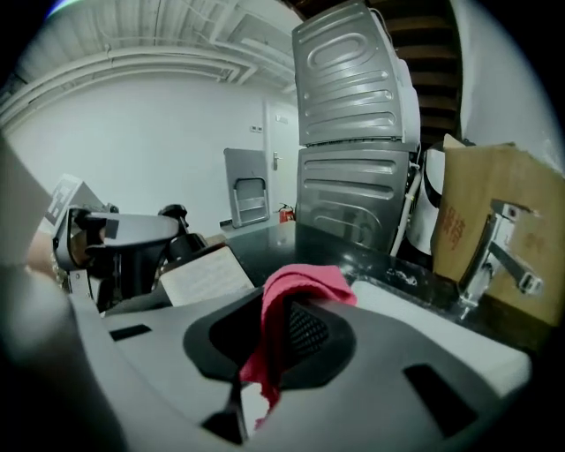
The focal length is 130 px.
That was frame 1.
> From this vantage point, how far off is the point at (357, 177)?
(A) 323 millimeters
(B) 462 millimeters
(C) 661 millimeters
(B)
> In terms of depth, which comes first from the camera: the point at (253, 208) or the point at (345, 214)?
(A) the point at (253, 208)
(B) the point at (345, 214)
(B)
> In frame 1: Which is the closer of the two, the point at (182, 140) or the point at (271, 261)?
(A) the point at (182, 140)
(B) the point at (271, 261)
(B)
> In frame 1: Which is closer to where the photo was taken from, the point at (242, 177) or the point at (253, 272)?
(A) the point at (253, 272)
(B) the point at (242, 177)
(A)
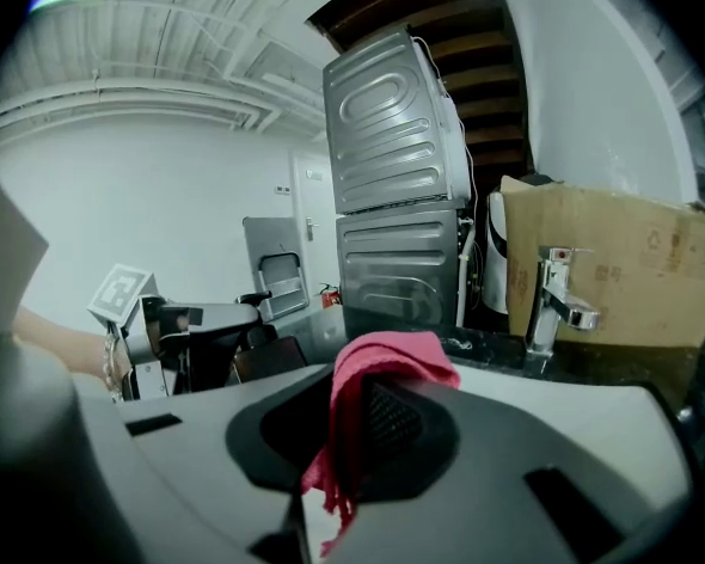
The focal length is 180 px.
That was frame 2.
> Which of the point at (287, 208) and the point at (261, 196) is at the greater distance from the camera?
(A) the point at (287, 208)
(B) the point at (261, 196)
(A)
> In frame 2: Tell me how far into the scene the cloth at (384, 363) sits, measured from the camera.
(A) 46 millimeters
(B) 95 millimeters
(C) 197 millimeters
(B)
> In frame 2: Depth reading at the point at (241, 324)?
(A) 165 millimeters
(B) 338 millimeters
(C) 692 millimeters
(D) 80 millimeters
(A)
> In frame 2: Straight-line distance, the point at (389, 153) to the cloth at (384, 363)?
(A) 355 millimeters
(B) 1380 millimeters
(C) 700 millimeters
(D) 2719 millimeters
(C)
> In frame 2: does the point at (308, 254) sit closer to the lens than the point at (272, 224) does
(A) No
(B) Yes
(A)
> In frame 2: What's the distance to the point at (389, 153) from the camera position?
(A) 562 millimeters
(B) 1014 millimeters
(A)
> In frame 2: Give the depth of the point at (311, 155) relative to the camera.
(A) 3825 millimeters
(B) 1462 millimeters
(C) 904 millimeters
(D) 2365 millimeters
(D)
